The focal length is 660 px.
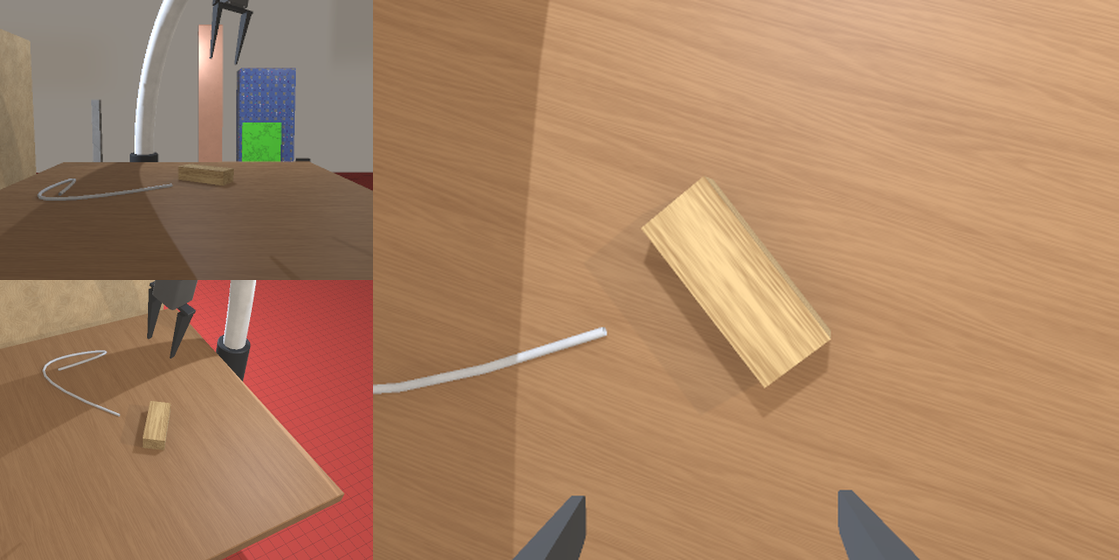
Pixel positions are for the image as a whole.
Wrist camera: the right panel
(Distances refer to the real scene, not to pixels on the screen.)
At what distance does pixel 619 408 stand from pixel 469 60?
0.793ft

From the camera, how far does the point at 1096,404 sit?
382 millimetres

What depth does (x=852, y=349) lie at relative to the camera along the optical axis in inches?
15.65

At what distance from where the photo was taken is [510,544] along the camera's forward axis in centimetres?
43.7

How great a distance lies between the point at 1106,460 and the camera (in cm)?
38.4

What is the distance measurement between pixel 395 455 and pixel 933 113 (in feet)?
1.362

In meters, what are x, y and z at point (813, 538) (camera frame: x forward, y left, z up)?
(0.410, -0.043, -0.162)

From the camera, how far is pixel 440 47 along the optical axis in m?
0.416

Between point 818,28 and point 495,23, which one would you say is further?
point 495,23

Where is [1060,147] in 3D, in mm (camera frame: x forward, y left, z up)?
(374, -176, 74)

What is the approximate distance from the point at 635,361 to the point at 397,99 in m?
0.231

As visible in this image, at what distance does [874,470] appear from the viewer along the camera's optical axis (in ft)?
1.318

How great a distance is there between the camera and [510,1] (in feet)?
1.338

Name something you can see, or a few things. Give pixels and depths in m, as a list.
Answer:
- block [736, 281]: 0.373 m

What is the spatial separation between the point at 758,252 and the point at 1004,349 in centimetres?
15.5

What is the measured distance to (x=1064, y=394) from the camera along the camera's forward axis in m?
0.384
